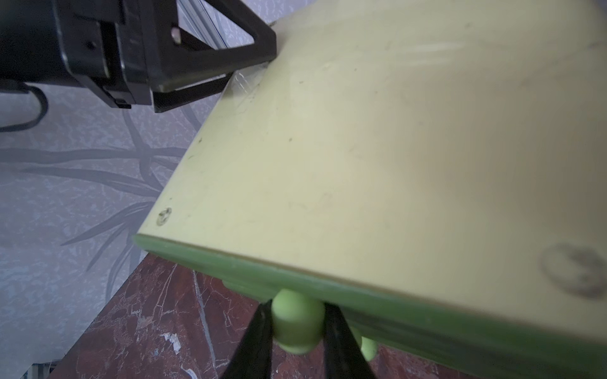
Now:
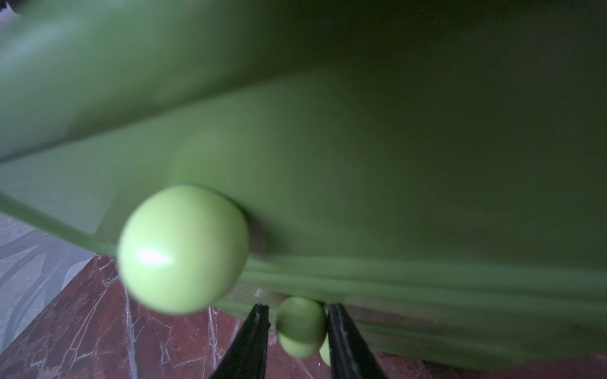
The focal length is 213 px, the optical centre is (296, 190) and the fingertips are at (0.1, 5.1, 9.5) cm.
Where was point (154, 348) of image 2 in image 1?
[219, 314]
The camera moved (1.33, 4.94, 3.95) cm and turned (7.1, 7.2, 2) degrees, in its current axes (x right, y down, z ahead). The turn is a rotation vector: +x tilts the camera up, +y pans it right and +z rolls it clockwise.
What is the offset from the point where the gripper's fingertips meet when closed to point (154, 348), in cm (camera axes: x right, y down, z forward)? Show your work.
Match in image 1: (219, 314)
Lens distortion: small
Without the rotation = (219, 314) rotated by (-7.1, -7.2, -2) degrees = (184, 365)
Shift in x = 184 - 154 = 30 px
Pixels from centre = 184 - 296 = -112 px
Depth = (focal length * move right - pixels from centre * move ahead) / shift = (213 * 1.33 - (-112) * 3.95) / 30 = (283.29 - (-442.4)) / 30 = 725.69 / 30 = 24.2 cm
Right of the camera ~ -16.1 cm
Down from the camera ~ 16.7 cm
From the fingertips = (right, down, depth) - fingertips = (-16.1, 16.7, 24.2) - (0.1, 5.1, 9.5) = (-16.2, 11.6, 14.7) cm
Between the fingers? no
